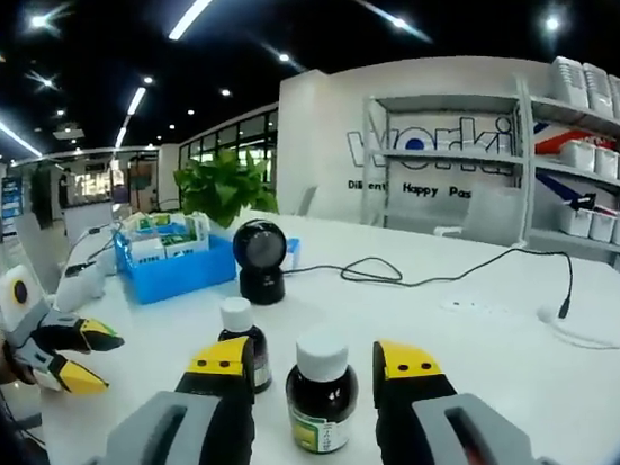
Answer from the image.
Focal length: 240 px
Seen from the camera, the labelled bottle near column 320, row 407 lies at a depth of 11.3cm.
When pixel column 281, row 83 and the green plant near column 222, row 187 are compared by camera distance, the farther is pixel column 281, row 83.
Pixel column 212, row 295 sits 41.1cm from the camera.
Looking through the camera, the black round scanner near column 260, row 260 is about 38.0cm away.
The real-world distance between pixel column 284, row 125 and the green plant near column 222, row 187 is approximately 304.6cm.
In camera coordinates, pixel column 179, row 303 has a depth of 36.9cm.
